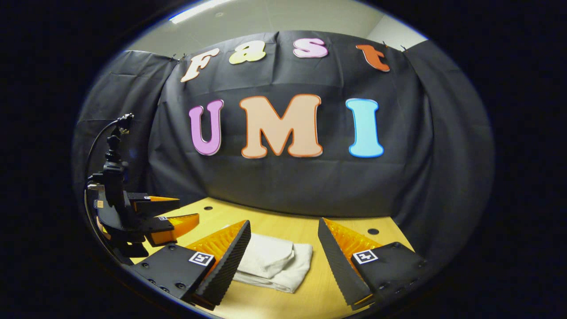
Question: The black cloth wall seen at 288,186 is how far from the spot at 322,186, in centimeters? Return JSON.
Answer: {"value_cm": 14.9}

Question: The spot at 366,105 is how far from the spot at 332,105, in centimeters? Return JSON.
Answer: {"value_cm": 14.1}

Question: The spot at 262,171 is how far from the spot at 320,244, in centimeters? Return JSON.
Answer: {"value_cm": 42.9}

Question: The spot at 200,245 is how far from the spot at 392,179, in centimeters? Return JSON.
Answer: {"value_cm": 66.8}

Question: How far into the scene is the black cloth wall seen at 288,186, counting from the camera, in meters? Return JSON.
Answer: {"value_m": 0.621}

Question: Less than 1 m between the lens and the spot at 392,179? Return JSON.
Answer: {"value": true}

